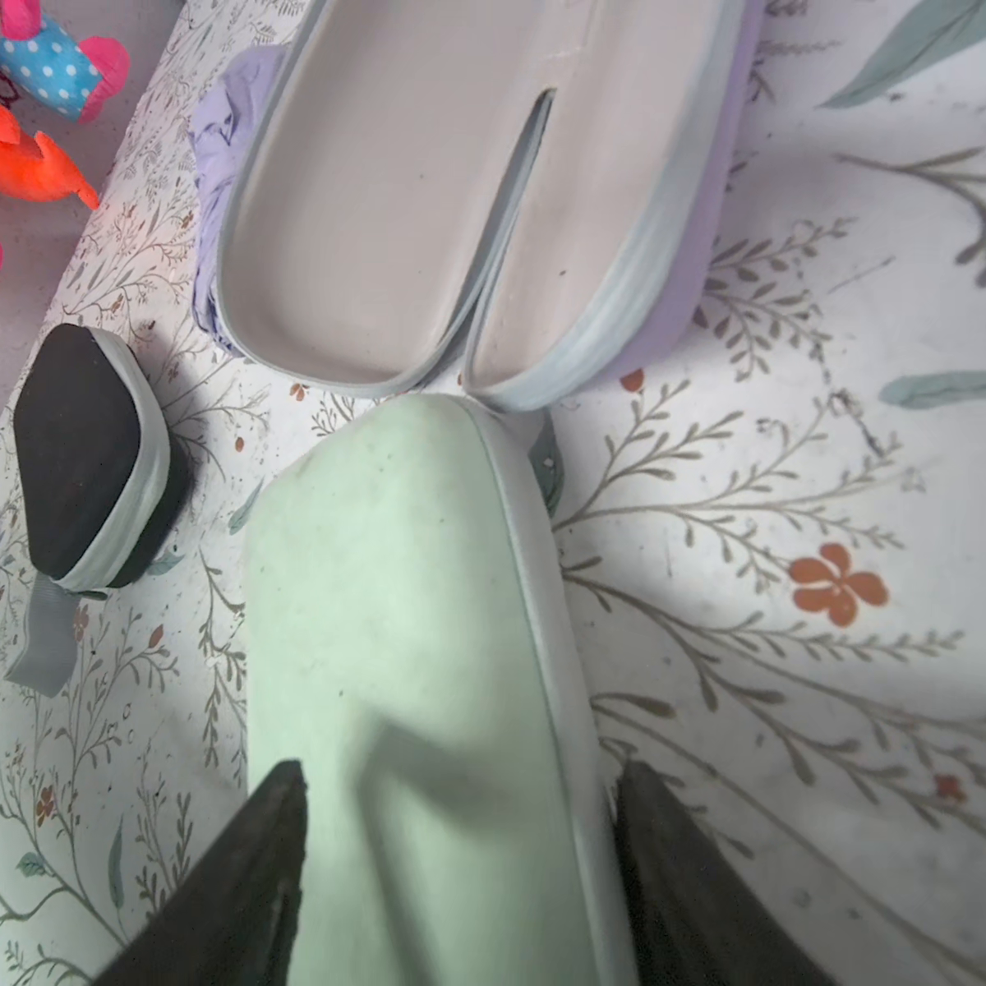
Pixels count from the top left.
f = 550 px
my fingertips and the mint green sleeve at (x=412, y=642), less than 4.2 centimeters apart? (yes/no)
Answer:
yes
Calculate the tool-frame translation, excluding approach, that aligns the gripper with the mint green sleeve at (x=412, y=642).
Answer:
left: 0.9 centimeters / up: 2.1 centimeters
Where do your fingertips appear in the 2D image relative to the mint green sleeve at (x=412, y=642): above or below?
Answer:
below
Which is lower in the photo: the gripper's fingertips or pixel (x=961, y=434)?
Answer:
the gripper's fingertips
